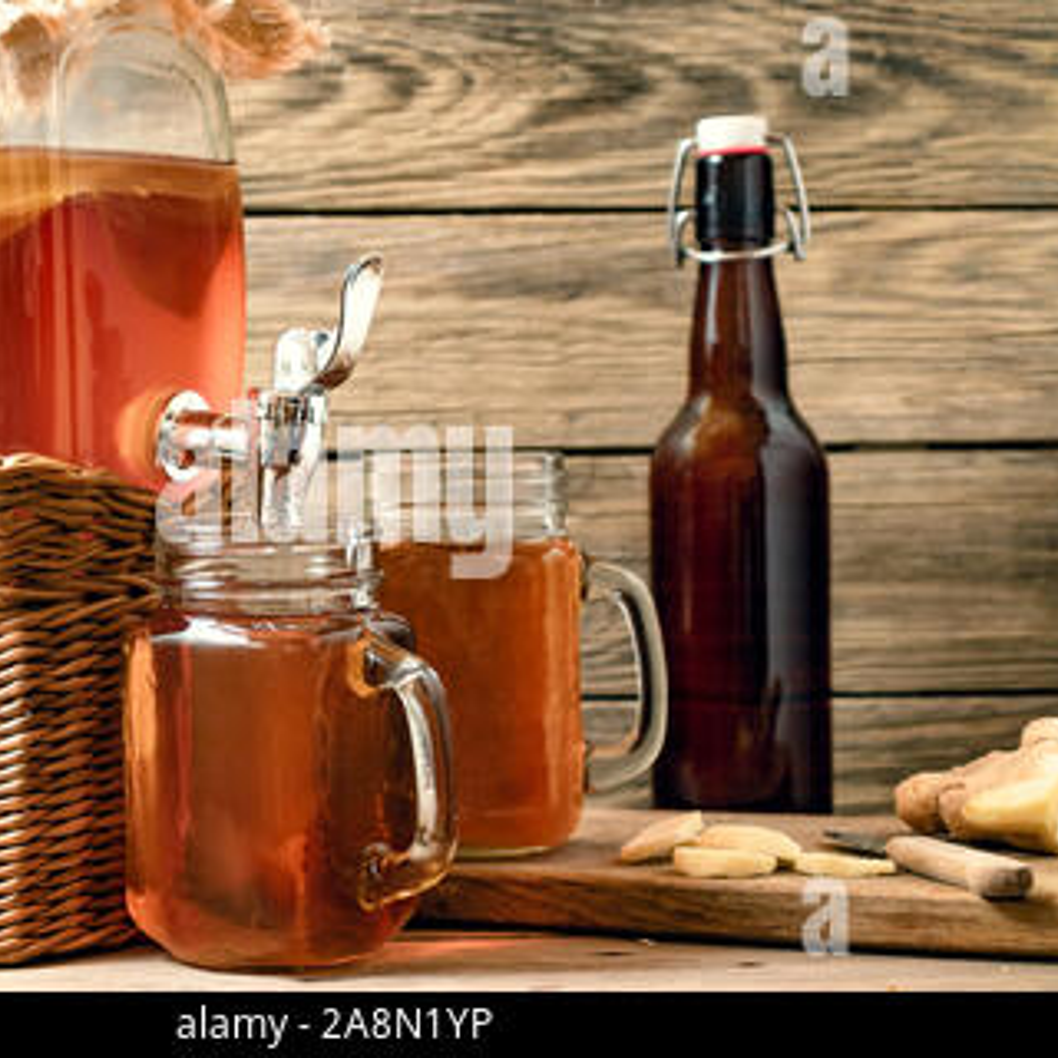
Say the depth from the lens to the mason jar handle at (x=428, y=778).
86.2 centimeters
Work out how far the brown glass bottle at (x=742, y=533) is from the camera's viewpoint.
104.9 centimeters
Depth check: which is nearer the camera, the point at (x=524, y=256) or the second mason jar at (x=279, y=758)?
The second mason jar at (x=279, y=758)
